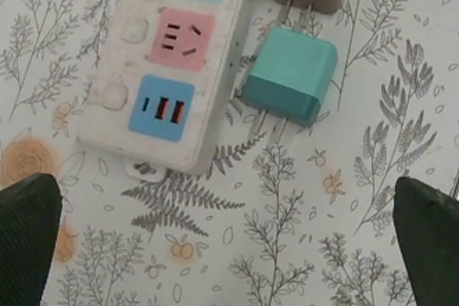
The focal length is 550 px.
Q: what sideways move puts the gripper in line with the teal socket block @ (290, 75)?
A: It's 3.6cm to the right.
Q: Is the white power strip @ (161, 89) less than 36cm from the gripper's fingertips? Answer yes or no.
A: Yes.
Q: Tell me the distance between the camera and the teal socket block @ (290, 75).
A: Close to 29.8cm.
